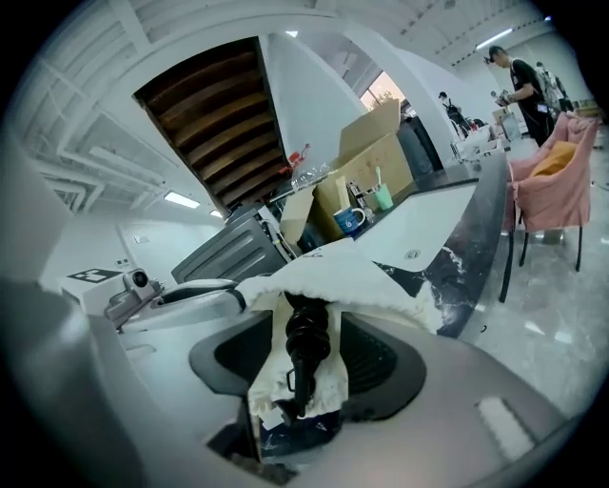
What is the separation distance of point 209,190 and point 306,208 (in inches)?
73.53

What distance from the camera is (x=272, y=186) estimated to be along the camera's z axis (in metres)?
2.33

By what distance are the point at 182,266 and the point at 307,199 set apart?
2.129ft

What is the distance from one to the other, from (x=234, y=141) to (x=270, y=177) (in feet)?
2.67

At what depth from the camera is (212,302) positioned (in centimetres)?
8.3

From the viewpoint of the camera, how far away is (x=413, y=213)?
0.40 m

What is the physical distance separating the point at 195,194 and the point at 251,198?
1.85 meters

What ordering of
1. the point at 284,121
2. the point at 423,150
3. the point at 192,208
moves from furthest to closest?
1. the point at 192,208
2. the point at 284,121
3. the point at 423,150

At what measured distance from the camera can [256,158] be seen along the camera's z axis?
1840 mm

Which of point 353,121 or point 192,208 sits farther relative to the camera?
point 192,208

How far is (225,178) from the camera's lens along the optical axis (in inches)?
69.47

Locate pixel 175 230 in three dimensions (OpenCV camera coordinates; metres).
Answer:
(-2.727, -0.224, 2.355)

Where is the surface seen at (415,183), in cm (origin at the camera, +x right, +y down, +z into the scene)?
(55.0, -29.2, 60.0)

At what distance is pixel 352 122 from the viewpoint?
87.7cm

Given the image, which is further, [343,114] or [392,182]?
[343,114]

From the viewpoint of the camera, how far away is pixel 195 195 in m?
2.85

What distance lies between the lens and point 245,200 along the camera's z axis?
2.24m

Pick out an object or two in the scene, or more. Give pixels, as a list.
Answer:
- black cord [305, 328]
